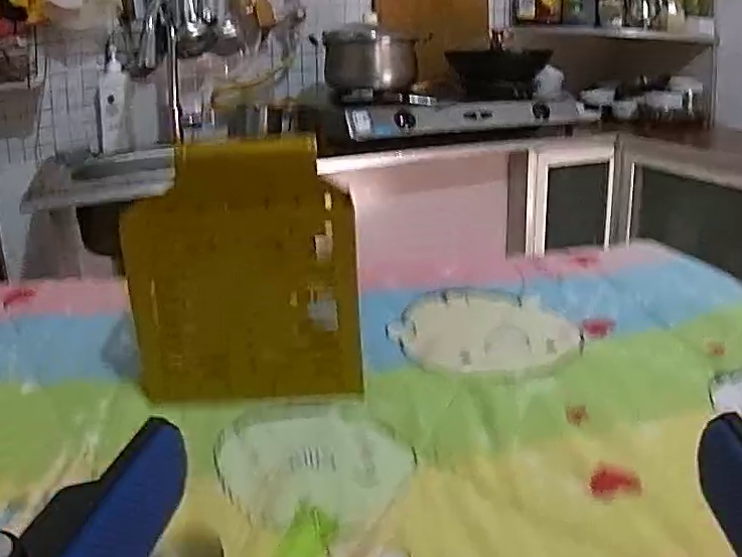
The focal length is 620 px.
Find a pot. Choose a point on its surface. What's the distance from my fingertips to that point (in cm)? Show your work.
Where the fingertips would meet: pixel (444, 407), depth ≈ 12.9 cm
Pot: pixel (366, 58), depth ≈ 149.0 cm
Ahead = object depth - fingertip depth = 149.0 - 12.9 = 136.1 cm
Right of the fingertips ≈ -18.1 cm
Down from the fingertips ≈ -47.6 cm
Distance = sqrt(ahead^2 + right^2 + down^2) = sqrt(136.1^2 + (-18.1)^2 + (-47.6)^2) = 145.3 cm
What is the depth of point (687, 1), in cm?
195.7
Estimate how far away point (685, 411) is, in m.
0.352
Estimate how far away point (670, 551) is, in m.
0.249
